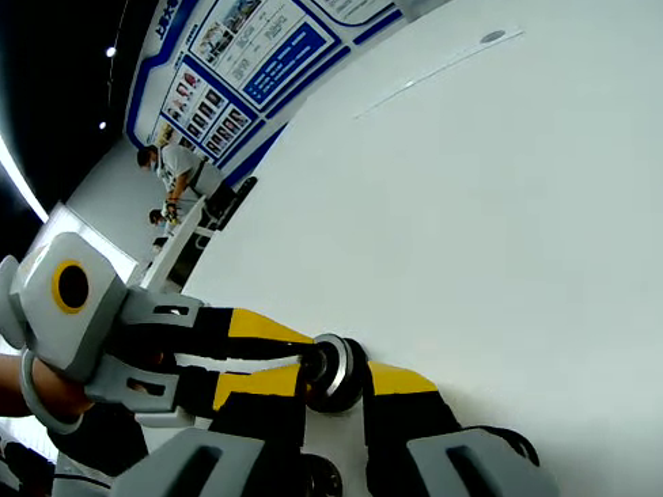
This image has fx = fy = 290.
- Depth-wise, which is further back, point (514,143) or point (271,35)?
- Point (271,35).
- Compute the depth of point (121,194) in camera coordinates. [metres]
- Approximately 3.56m.
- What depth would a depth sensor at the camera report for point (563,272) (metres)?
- Approximately 0.09m.
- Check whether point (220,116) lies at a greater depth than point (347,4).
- Yes.
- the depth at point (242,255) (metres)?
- Approximately 0.40m.
